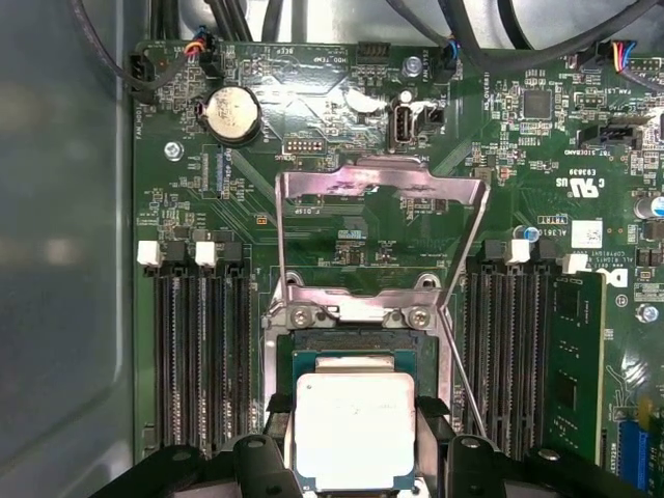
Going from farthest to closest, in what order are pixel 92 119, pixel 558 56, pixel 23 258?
pixel 558 56
pixel 92 119
pixel 23 258

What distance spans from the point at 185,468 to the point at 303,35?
170mm

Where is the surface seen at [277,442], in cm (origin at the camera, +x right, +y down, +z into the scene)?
(-1.5, 5.2, 11.2)

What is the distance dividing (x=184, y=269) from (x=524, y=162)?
14.4 centimetres

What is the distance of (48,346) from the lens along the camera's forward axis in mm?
118

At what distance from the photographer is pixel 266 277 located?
0.550ft

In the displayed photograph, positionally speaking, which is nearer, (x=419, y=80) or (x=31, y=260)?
(x=31, y=260)

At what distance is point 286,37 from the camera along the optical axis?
0.589 feet

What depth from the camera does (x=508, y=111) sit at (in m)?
0.169

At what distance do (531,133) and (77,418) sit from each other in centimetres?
20.0

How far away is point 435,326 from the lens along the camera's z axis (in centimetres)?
16.7

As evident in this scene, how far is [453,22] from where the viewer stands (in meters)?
0.131

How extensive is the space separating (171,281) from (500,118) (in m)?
0.150

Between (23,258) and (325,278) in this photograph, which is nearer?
(23,258)

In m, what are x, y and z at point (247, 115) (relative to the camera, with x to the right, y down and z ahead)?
(-0.033, -0.054, 0.160)

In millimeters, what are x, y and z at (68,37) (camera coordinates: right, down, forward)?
(-82, -67, 126)

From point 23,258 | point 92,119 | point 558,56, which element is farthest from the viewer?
point 558,56

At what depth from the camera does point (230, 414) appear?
0.168 metres

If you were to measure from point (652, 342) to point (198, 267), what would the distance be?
0.630 ft

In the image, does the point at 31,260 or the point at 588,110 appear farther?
the point at 588,110

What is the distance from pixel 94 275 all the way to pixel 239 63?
0.099 m

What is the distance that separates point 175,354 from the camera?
0.165 metres

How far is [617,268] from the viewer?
0.566 ft
